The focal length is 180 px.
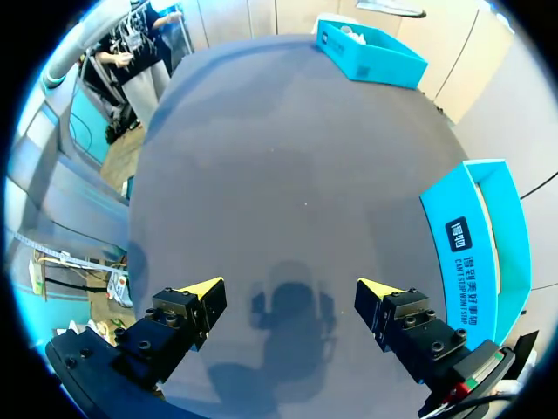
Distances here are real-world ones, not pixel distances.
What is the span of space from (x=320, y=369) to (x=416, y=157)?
0.485 m

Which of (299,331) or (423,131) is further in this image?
(423,131)

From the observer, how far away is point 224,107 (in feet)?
1.293

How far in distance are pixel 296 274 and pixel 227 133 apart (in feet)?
1.060

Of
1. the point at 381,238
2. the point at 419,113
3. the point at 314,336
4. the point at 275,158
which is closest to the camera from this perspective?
the point at 314,336

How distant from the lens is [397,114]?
1.296ft

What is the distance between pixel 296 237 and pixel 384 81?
0.595 m

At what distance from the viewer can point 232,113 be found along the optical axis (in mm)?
385

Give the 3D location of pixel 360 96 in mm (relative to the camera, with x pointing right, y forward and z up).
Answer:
(195, 412, 333)

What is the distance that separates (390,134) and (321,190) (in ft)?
0.802

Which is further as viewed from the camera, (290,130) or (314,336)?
(290,130)

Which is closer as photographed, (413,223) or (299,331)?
(299,331)

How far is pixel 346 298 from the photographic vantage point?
26.2 cm

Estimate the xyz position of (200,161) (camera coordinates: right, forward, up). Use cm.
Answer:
(-19.2, 34.2, 11.3)

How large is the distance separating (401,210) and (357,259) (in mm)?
135

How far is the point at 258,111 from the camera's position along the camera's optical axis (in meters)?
0.385

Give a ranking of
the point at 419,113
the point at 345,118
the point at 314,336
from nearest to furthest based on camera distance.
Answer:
the point at 314,336
the point at 345,118
the point at 419,113

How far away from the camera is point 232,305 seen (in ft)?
0.850

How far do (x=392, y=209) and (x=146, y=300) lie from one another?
51.6 cm

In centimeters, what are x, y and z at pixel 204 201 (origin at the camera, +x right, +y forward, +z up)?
(-16.1, 31.4, 2.5)

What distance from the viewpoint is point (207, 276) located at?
0.894ft

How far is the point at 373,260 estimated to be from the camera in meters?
0.281

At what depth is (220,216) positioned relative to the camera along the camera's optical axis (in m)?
0.305
